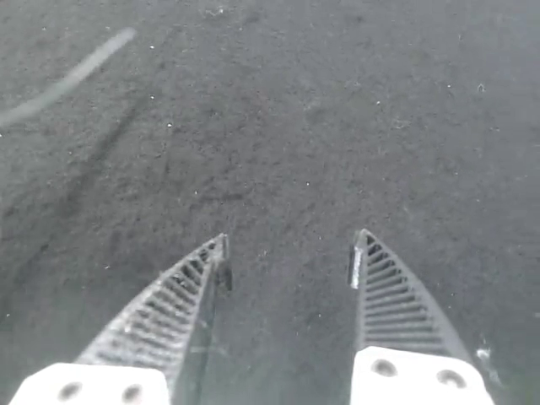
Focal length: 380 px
In this image, is the spot at (x=139, y=130) over 20 inches away from the camera? (Y/N)
N.
What is the Euclidean distance between the spot at (x=139, y=317) and the spot at (x=350, y=224)?
4.8 inches.
For this image, determine the depth of the spot at (x=350, y=224).
7.5 inches.
Is the spot at (x=294, y=325) more in the foreground than the spot at (x=225, y=186)? (Y/N)
Y.
Which is nearer to us in this shot, the spot at (x=496, y=77) or the spot at (x=139, y=317)?
The spot at (x=139, y=317).
Along the viewing direction, how far away is the spot at (x=109, y=60)?
9.1 inches.
